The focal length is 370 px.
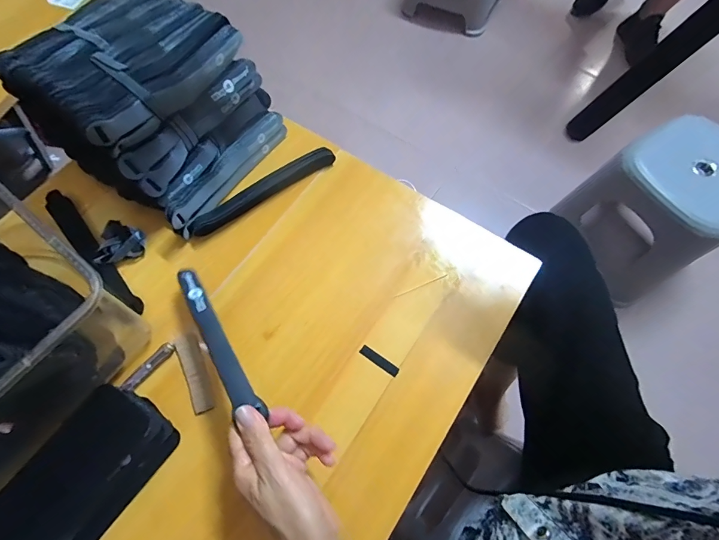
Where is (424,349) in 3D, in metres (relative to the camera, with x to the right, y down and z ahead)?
(0.072, 0.087, 0.412)

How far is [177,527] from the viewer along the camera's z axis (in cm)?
35.8

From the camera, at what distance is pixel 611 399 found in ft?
1.58

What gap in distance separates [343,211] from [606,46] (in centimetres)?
140.0

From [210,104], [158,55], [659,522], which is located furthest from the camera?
[210,104]

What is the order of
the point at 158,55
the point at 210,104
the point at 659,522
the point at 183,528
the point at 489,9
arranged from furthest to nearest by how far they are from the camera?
the point at 489,9 → the point at 210,104 → the point at 158,55 → the point at 183,528 → the point at 659,522

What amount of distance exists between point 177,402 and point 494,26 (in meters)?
1.57

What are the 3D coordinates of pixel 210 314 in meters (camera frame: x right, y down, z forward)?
(-0.156, 0.046, 0.391)

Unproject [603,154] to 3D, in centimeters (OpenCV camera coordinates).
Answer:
(87.6, -41.3, 134.2)

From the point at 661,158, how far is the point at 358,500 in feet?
2.88

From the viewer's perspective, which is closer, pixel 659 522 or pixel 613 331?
pixel 659 522

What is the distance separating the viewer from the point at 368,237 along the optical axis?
467 mm

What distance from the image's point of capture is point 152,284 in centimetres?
44.7

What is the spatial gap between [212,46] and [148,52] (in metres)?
0.07

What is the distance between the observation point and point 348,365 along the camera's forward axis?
41.1 cm

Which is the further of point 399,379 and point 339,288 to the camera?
point 339,288

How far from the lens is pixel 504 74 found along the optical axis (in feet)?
4.83

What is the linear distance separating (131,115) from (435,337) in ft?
1.28

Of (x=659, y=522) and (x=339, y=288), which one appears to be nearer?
(x=659, y=522)

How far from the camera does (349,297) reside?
444mm

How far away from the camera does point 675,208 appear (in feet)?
2.44

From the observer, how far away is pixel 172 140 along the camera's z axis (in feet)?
1.41

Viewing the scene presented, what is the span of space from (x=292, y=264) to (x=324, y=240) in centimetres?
4.9
